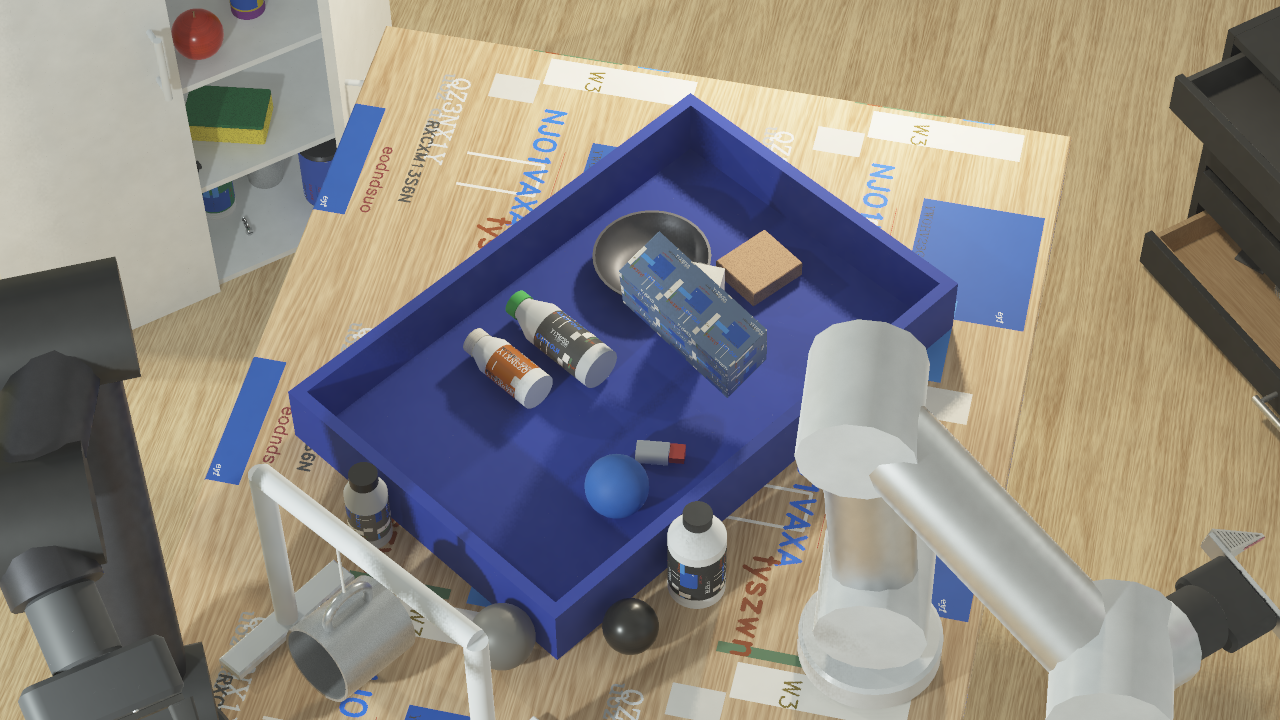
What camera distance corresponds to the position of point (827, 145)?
3.292 meters

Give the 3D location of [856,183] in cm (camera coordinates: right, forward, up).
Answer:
(24.6, 325.6, 20.1)

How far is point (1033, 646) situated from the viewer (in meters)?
2.520

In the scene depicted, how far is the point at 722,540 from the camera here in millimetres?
2841

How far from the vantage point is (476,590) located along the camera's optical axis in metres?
2.916

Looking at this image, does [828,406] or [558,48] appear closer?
[828,406]

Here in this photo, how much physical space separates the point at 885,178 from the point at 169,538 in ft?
3.825

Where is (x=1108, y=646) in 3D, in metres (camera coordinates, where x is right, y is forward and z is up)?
(0.407, 2.486, -0.249)

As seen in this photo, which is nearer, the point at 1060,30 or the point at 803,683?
the point at 803,683

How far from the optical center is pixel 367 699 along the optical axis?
2.837 m

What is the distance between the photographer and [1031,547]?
251.1 cm

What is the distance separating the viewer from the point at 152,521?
256.3 cm

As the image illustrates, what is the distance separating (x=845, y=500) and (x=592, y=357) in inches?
19.95

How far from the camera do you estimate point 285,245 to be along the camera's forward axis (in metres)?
4.143

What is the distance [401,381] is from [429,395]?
36 mm

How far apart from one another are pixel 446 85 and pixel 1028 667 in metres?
1.081

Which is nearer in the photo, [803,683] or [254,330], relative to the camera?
[803,683]
